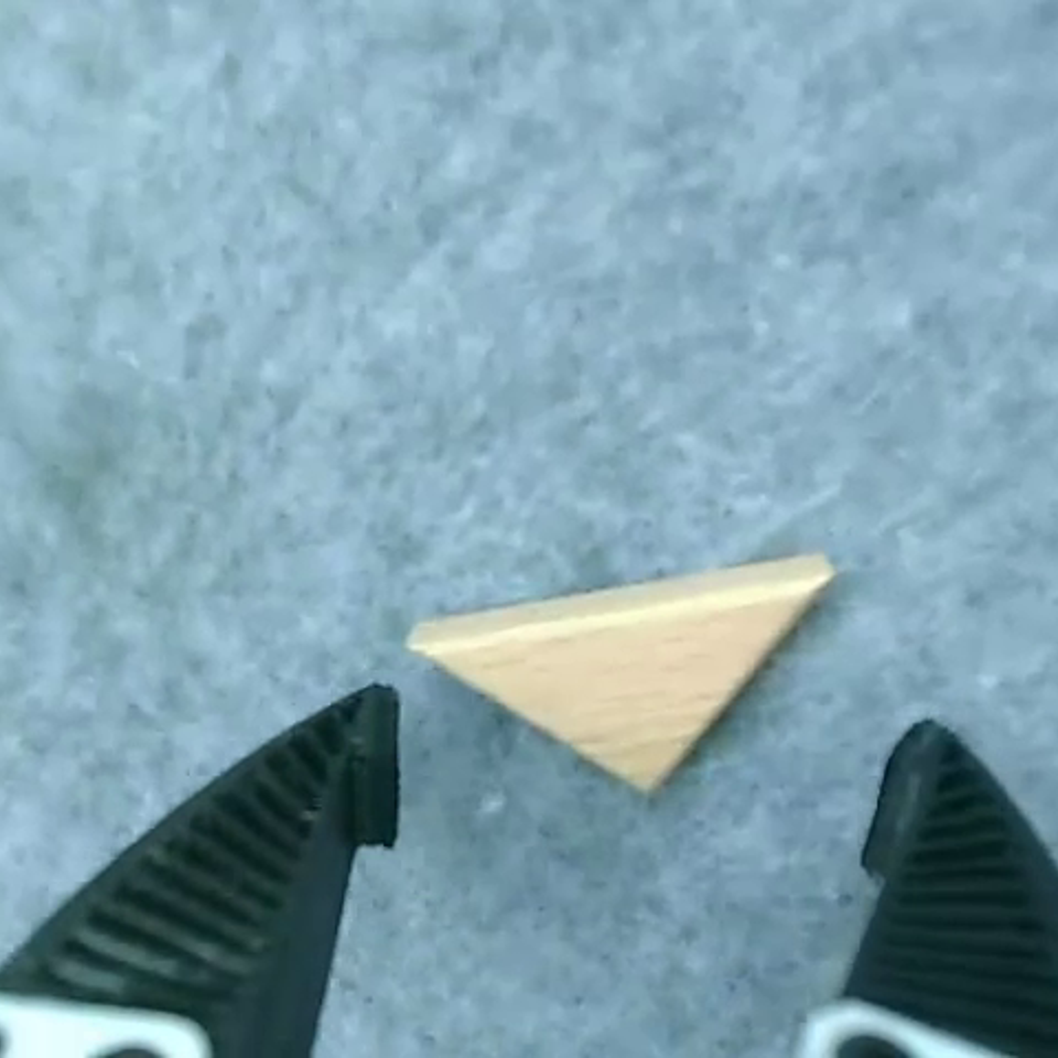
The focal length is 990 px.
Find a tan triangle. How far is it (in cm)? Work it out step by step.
Position in the image: (624, 671)
Endpoints: (617, 589), (652, 789)
Size in the image = √((652 - 617)² + (789 - 589)²) = 203 px
Physical size ≈ 2.4 cm
Distance from the camera = focal length × physical size / size in the image = 990 × 2.4 / 203 = 11.7 cm
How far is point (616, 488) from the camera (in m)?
0.117
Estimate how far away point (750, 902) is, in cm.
12.9
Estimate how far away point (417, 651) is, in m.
0.120
